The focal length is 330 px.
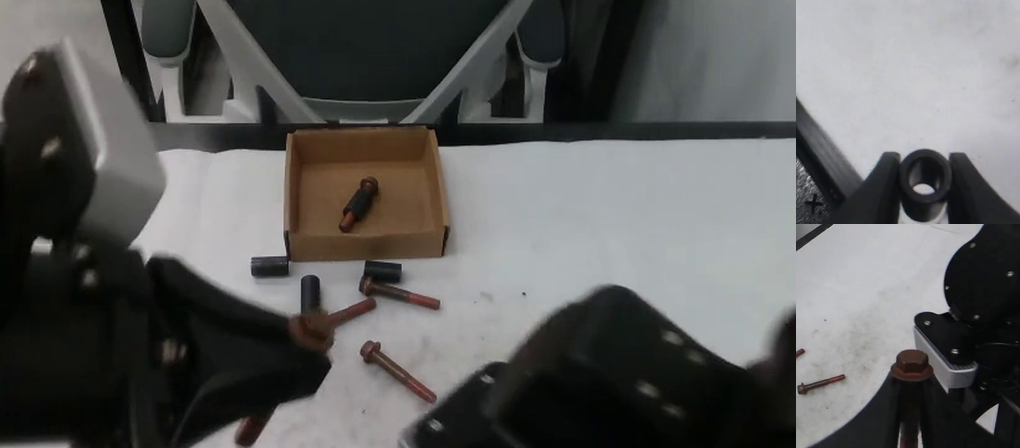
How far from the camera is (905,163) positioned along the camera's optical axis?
10.8 cm

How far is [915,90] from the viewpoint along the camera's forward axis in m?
0.21

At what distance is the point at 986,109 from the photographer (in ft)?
0.64

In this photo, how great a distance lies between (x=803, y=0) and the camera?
235 millimetres

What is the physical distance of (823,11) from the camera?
0.23m

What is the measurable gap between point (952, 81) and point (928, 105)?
0.86 inches

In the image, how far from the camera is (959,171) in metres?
0.10

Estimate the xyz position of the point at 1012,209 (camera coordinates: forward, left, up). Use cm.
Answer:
(8.2, -2.6, -2.4)

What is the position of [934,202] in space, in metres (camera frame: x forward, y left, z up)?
(0.102, -0.008, -0.028)

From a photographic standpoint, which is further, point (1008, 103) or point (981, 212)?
point (1008, 103)

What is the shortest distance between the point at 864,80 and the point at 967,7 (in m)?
0.08

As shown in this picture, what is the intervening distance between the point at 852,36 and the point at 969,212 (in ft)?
0.55

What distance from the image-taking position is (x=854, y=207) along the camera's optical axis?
3.26 inches

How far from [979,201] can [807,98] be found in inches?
7.09

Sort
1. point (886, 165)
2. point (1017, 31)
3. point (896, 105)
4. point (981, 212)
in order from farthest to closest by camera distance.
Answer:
point (896, 105) > point (1017, 31) > point (886, 165) > point (981, 212)

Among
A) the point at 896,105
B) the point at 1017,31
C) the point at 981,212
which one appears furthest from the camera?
the point at 896,105

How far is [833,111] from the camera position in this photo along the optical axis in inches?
9.08

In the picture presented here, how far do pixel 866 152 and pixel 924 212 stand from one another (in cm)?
11.9

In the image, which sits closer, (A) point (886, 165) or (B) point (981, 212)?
(B) point (981, 212)

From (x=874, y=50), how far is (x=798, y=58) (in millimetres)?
60

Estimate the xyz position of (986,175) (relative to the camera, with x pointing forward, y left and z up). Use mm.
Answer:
(197, -47, -38)

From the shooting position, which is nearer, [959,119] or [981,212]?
[981,212]

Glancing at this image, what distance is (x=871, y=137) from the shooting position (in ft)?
0.73
